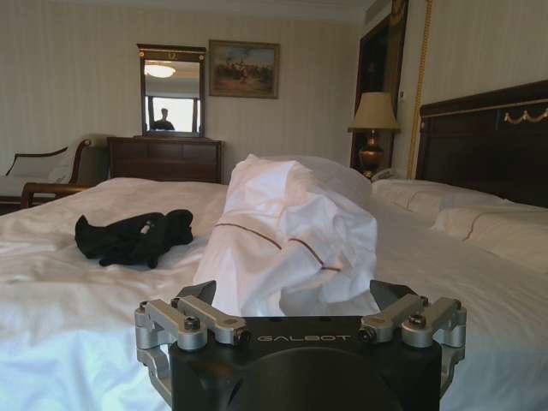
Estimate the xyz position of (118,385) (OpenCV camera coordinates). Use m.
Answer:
(-0.240, 0.269, 0.507)

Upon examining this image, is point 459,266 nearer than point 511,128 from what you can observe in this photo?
Yes

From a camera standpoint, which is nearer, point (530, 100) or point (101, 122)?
point (530, 100)

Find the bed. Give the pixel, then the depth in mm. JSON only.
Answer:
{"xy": [51, 300], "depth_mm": 569}

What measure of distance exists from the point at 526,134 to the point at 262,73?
2988 millimetres

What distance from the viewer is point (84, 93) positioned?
148.96 inches

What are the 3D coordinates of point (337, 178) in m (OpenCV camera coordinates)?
(0.205, -0.102, 1.122)

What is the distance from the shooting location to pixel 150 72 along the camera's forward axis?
3.771 meters

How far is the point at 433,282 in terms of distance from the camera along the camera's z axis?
2.661 feet

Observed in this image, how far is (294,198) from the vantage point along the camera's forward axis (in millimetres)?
585

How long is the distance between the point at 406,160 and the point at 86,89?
11.506ft

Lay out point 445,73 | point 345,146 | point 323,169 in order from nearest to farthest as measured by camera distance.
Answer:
point 323,169
point 445,73
point 345,146

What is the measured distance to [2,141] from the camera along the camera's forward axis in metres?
3.802

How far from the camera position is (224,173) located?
4.104 m

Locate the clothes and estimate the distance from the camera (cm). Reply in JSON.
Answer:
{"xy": [133, 238], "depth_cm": 86.3}

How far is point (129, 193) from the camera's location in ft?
5.060

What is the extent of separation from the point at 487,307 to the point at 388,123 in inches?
89.21

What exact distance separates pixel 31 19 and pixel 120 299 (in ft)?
14.455

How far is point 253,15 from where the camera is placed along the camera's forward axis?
3794 mm
